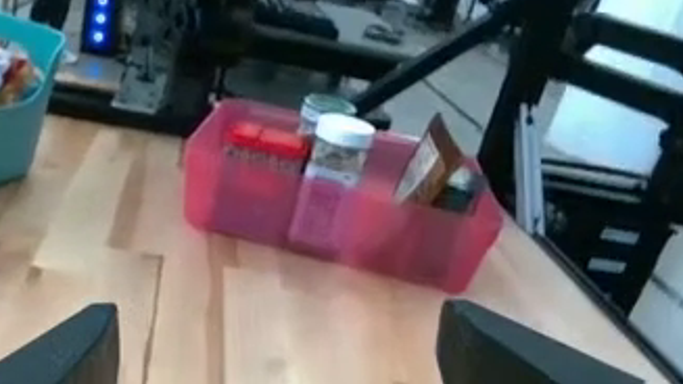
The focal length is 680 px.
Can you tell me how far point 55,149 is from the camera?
2.023 feet

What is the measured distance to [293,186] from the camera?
52.4 centimetres

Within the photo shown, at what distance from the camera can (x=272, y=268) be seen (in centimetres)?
51.4

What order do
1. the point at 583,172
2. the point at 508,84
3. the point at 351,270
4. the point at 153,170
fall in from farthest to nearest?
the point at 583,172 > the point at 508,84 > the point at 153,170 > the point at 351,270

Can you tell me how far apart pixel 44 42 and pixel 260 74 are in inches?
28.49

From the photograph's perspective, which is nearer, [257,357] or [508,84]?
[257,357]

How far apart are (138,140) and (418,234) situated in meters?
0.326

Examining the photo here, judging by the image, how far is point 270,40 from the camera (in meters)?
1.197

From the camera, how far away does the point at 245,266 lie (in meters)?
0.505

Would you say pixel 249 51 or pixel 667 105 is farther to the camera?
pixel 249 51

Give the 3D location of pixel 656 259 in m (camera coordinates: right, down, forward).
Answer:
(0.376, 0.083, 0.896)

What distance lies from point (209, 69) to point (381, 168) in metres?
0.214

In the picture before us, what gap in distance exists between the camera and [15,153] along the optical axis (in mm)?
509

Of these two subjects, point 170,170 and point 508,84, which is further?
point 508,84

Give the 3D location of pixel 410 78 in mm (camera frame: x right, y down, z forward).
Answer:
(71, -124, 769)

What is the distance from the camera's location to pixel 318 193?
525mm

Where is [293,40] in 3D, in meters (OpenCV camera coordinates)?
(-0.088, -0.266, 1.202)

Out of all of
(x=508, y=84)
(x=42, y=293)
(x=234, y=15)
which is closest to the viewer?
(x=42, y=293)

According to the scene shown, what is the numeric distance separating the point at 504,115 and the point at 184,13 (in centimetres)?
37.7

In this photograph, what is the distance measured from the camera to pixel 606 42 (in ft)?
2.561

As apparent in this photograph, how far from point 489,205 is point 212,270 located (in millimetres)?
234

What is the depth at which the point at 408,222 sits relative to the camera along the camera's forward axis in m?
0.533

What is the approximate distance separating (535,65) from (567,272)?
0.246 meters
